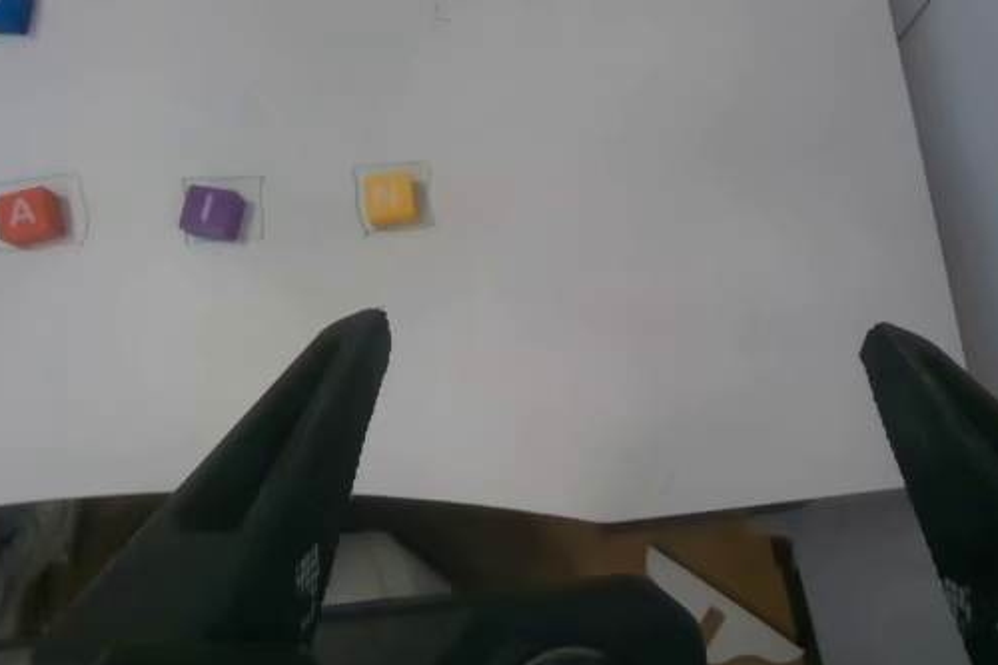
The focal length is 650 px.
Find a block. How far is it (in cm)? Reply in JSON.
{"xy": [26, 210], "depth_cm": 39.3}
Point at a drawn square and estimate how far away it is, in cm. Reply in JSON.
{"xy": [62, 182], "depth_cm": 41.3}
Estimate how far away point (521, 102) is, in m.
0.433
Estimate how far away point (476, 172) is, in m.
0.424
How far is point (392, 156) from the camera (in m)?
0.423
